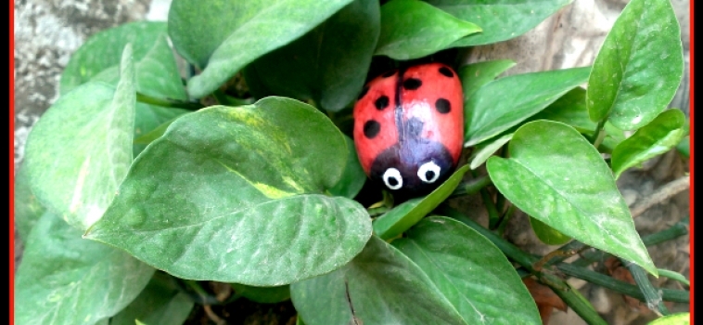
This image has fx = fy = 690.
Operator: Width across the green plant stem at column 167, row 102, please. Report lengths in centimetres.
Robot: 0.3 centimetres.
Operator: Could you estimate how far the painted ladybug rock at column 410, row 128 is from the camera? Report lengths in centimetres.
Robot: 28.3 centimetres.
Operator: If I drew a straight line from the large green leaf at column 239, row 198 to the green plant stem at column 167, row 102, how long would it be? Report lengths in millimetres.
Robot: 97 millimetres.
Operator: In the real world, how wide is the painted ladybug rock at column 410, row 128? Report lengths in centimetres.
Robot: 4.6 centimetres.
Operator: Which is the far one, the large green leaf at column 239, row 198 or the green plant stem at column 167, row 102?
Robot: The green plant stem.
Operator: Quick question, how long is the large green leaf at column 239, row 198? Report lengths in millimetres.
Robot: 87 millimetres.
